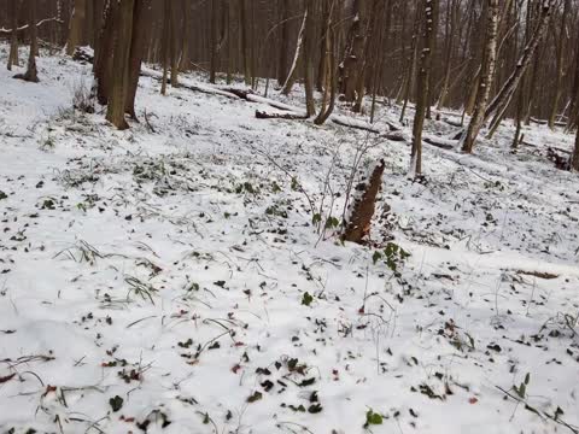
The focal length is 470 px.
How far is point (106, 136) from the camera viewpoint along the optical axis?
9.77 meters

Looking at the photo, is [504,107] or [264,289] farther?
[504,107]

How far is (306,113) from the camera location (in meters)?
17.3

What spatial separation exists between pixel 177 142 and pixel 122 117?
1298mm

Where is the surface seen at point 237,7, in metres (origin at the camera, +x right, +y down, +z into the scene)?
(-3.87, -15.49, 34.63)

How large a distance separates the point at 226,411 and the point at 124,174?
5318 mm

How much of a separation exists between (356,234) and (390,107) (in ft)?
64.1

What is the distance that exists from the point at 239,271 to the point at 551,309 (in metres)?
3.60

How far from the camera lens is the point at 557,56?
2489 centimetres

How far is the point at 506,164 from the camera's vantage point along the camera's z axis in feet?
49.8

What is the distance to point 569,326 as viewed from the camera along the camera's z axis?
15.1 ft

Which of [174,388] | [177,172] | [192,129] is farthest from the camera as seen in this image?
[192,129]

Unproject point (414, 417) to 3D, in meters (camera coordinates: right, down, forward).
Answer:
(0.91, 1.46, 3.36)

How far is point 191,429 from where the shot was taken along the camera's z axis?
3.02m

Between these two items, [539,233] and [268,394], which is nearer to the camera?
[268,394]

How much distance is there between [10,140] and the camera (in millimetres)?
8892

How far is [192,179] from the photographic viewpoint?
8003mm

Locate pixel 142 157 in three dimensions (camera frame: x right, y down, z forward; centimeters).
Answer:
(-275, -112, 887)

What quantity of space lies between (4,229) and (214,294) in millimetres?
2560

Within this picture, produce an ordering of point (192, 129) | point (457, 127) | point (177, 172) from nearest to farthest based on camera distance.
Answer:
1. point (177, 172)
2. point (192, 129)
3. point (457, 127)

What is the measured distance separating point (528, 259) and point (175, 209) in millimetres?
5113

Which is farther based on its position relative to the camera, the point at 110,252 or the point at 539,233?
the point at 539,233

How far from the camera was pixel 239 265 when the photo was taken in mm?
5211
